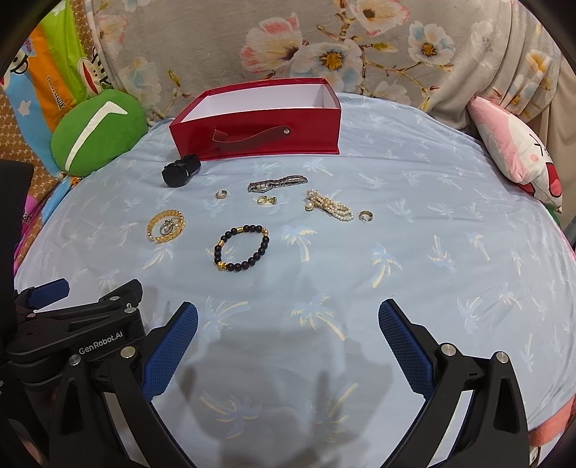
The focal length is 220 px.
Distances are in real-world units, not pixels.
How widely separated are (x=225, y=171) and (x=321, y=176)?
0.163 metres

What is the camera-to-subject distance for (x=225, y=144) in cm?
35.1

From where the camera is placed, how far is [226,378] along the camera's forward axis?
15.6cm

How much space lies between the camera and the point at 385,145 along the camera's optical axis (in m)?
0.435

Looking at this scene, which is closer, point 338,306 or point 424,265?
point 338,306

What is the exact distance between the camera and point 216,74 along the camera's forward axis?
19.74 inches

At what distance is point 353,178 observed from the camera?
341 mm

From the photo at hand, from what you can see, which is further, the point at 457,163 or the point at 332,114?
the point at 457,163

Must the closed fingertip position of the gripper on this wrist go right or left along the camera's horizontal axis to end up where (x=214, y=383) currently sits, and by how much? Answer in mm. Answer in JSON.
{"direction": "left", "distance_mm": 64}

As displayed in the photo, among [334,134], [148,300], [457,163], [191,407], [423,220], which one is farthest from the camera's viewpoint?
[457,163]

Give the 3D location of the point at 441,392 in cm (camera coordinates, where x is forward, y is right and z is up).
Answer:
(4.4, 4.6, -4.6)

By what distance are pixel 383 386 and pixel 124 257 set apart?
337 millimetres

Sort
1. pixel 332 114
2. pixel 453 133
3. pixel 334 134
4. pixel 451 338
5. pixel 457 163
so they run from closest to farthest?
1. pixel 451 338
2. pixel 332 114
3. pixel 334 134
4. pixel 457 163
5. pixel 453 133

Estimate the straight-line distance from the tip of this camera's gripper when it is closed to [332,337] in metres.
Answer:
0.077

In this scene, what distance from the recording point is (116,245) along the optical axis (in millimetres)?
261

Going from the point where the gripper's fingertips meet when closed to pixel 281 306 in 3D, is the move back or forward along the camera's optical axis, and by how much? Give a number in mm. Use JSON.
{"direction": "forward", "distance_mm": 72}

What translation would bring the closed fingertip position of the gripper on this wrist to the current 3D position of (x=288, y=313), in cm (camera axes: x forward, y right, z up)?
(6.7, -0.2, -2.9)

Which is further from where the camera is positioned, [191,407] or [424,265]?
[424,265]

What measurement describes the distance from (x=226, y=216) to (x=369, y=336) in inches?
8.83

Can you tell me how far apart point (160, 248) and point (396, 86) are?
750 mm

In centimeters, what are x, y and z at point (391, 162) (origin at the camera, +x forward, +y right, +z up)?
(37.7, 19.6, 15.3)

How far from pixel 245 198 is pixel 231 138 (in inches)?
5.83

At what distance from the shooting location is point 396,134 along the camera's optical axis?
475 mm

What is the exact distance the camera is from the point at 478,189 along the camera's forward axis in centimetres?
33.5

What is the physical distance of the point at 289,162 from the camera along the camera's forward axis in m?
0.370

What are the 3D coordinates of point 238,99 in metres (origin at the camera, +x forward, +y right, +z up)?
(0.508, -0.140, 0.390)

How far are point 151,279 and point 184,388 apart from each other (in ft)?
0.434
